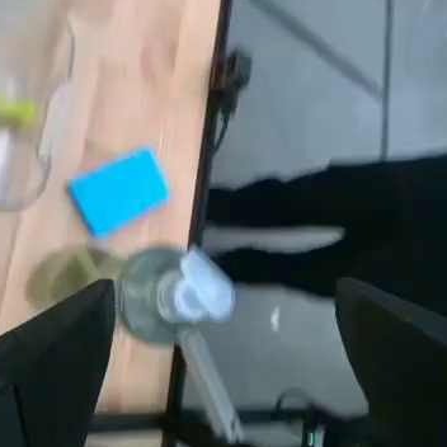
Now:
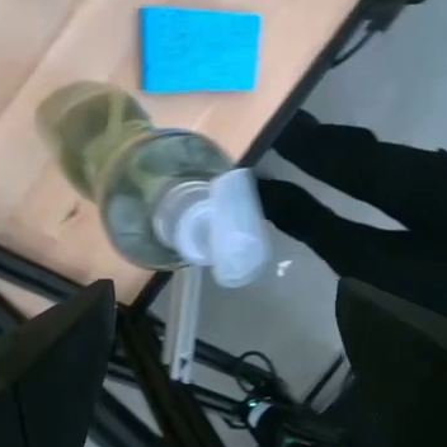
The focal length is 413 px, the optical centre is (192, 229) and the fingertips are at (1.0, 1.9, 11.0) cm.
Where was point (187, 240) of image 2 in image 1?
[183, 308]
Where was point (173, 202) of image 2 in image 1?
[163, 293]
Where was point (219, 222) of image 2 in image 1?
[195, 286]
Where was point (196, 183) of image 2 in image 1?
[170, 274]
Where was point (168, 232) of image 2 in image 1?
[170, 313]
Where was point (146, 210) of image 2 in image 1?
[150, 308]
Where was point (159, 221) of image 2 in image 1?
[161, 310]
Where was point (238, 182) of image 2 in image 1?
[196, 256]
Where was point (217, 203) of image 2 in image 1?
[190, 275]
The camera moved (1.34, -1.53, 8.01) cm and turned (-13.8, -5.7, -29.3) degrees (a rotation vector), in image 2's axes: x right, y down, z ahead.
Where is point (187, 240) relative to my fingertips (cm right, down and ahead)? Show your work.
In image 1: (183, 308)
Lens distortion: small
With the camera's turn undone = (183, 308) rotated by (13.8, 5.7, 29.3) degrees = (210, 208)
Parallax in y = 208 - 240 = -32 px
Pixels from centre = 208 - 229 = -21 px
Depth = (focal length × move down - pixels from centre × move ahead) / parallax = (413 × (-1.53) - (-21) × 8.01) / (-32) = (-631.89 - (-168.21)) / (-32) = -463.68 / (-32) = 14.5 cm
Right of the camera = (x - centre x) × depth / focal length = (187 - 192) × 14.5 / 413 = -0.2 cm
Down from the camera = (y - centre y) × depth / focal length = (240 - 229) × 14.5 / 413 = 0.4 cm
Offset = (right, down, depth) - fingertips = (-0.2, 0.4, 14.5) - (1.0, 1.9, 11.0) = (-1.2, -1.5, 3.5) cm
Between the fingers? no
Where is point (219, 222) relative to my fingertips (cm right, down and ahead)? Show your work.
In image 1: (195, 286)
Lens distortion: small
With the camera's turn undone = (195, 286) rotated by (13.8, 5.7, 29.3) degrees = (231, 195)
Parallax in y = 195 - 222 = -27 px
Pixels from centre = 195 - 229 = -34 px
Depth = (focal length × move down - pixels from centre × move ahead) / parallax = (413 × (-1.53) - (-34) × 8.01) / (-27) = (-631.89 - (-272.34)) / (-27) = -359.55 / (-27) = 13.3 cm
Right of the camera = (x - centre x) × depth / focal length = (219 - 192) × 13.3 / 413 = 0.9 cm
Down from the camera = (y - centre y) × depth / focal length = (222 - 229) × 13.3 / 413 = -0.2 cm
Offset = (right, down, depth) - fingertips = (0.9, -0.2, 13.3) - (1.0, 1.9, 11.0) = (-0.1, -2.1, 2.3) cm
Between the fingers? no
